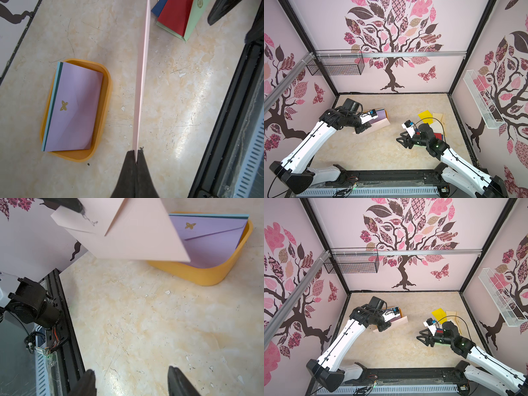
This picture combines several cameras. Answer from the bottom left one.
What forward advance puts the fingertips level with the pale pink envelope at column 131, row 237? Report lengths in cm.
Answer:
About 12 centimetres along the axis.
